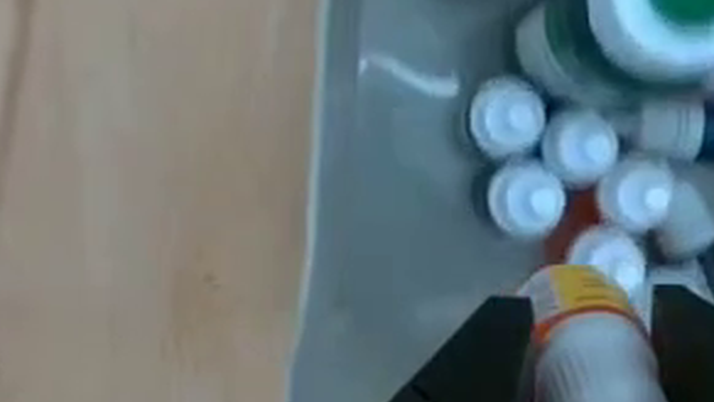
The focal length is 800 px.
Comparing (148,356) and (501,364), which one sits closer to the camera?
(501,364)

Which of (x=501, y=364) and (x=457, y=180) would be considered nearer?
(x=501, y=364)

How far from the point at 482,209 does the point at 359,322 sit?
46mm

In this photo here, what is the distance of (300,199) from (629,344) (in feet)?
0.466

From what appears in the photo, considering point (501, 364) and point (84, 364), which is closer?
point (501, 364)

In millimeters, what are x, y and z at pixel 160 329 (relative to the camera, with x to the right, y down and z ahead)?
(-51, 34, 228)

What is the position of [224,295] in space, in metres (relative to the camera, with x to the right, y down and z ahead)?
(-0.034, 0.025, 0.227)

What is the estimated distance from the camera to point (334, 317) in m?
0.225

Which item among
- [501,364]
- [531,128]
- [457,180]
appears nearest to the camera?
[501,364]

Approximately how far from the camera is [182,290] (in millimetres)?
227

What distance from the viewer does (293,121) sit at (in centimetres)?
22.3

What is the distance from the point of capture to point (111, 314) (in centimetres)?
22.9

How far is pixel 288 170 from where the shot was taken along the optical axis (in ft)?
0.734

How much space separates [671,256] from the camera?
0.201 m

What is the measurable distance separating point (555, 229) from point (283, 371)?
0.282 feet

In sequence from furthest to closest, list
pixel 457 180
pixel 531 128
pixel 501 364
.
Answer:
pixel 457 180, pixel 531 128, pixel 501 364

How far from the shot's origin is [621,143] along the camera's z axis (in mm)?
198

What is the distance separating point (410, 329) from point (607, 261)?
6.3 centimetres

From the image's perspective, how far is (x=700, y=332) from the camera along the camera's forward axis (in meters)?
0.081

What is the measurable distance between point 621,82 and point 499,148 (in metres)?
0.055

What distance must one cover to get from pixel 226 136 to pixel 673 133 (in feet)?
0.389

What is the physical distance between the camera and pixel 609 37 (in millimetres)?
127

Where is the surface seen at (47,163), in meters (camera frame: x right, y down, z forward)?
(-0.078, -0.010, 0.225)
